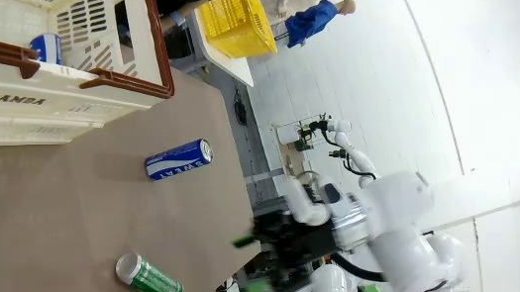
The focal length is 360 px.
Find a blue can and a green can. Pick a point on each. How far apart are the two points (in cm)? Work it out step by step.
Blue can: pixel (192, 155), depth ≈ 69.0 cm
Green can: pixel (135, 271), depth ≈ 54.6 cm
Difference across the image ≈ 21.0 cm
Depth difference = 69.0 - 54.6 = 14.4 cm
Total distance = √(difference across the image² + depth difference²) = √(21.0² + 14.4²) = 25.5 cm
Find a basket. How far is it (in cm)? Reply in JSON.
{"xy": [234, 17], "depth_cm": 123.4}
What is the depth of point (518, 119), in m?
3.42
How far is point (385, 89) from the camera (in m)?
3.95
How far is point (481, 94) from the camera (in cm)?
355.3
